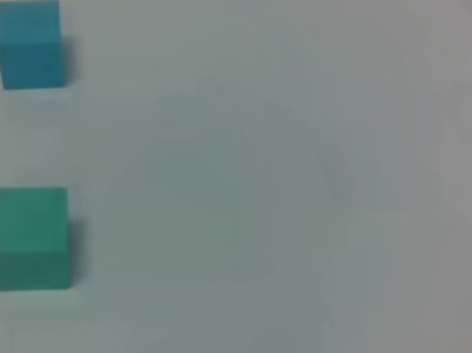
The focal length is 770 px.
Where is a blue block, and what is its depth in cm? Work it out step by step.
Position in the image: (28, 25)
Endpoints: (24, 1), (33, 87)
Size in pixels = sqrt((33 - 24)^2 + (87 - 1)^2) = 86 px
Real size ≈ 5.4 cm
Depth = focal length * real size / size in pixels = 770 * 5.4 / 86 = 48.3 cm
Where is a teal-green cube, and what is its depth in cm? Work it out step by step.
Position in the image: (28, 219)
Endpoints: (25, 187), (28, 289)
Size in pixels = sqrt((28 - 25)^2 + (289 - 187)^2) = 102 px
Real size ≈ 5.4 cm
Depth = focal length * real size / size in pixels = 770 * 5.4 / 102 = 40.8 cm
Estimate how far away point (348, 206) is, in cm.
46.1
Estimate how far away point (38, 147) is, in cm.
47.9
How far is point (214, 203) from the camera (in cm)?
45.8
